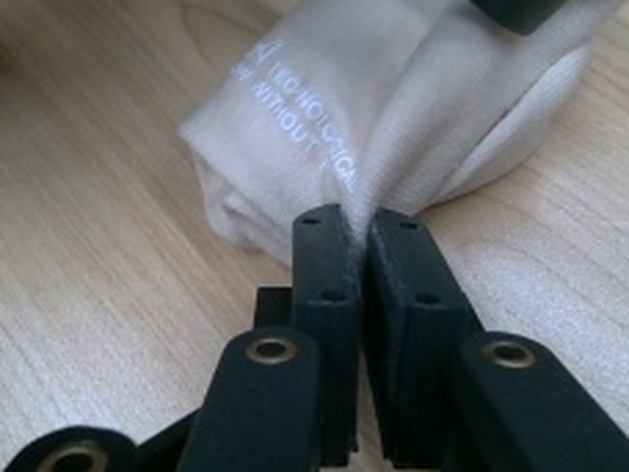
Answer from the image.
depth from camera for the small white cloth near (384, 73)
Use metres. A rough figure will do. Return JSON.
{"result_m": 0.09}
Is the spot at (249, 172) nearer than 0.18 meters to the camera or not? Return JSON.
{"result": true}
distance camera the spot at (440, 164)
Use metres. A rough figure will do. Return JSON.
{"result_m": 0.10}
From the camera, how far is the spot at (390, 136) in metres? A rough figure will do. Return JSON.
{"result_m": 0.09}
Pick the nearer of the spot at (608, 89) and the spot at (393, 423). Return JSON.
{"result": "spot at (393, 423)"}
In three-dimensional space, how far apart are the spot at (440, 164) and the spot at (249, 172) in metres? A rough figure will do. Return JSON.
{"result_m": 0.03}
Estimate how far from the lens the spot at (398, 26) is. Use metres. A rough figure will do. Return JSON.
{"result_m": 0.09}
